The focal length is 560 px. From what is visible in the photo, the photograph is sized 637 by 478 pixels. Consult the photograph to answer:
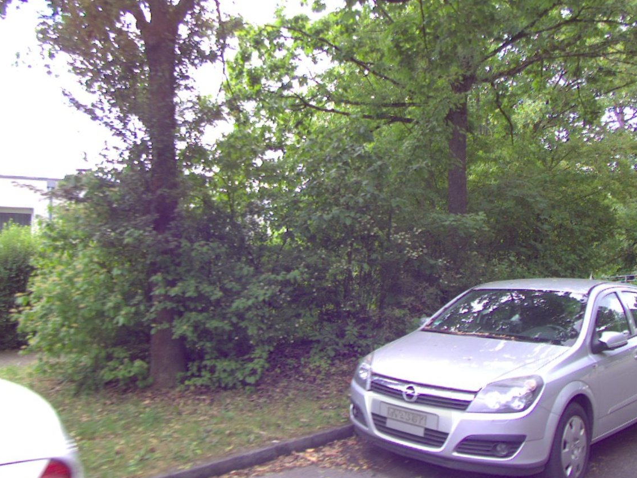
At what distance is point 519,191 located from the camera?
1024 centimetres

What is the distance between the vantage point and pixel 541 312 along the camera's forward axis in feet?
19.4

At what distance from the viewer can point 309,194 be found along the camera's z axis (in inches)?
327

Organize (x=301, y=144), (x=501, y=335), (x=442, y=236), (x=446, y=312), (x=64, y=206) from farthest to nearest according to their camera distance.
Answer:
(x=442, y=236)
(x=301, y=144)
(x=64, y=206)
(x=446, y=312)
(x=501, y=335)

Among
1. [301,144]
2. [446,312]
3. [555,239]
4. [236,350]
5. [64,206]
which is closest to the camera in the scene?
[446,312]

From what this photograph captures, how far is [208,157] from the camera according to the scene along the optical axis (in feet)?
23.3

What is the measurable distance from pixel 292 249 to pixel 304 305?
31.5 inches

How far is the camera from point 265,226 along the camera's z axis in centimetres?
760

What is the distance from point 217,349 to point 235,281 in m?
0.80

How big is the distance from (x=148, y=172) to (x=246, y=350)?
2399mm

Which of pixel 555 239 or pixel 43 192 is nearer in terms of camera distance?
pixel 43 192

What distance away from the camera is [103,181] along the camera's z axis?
20.1 ft

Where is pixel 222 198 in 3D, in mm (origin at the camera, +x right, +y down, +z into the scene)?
(-1325, -532, 7652)

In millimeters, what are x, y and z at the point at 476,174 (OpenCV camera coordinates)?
(3610, -1427, 13642)

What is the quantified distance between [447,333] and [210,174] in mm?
3883

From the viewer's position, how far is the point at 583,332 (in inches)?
184

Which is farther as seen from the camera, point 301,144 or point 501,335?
point 301,144

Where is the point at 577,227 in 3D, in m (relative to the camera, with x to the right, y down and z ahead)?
(4.84, -0.20, 11.33)

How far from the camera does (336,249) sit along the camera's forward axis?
7.46 meters

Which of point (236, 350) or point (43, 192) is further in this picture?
point (236, 350)

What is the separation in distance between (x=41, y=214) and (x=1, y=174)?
36.1 ft

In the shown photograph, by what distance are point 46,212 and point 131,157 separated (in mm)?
1656

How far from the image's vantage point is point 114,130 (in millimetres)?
6202
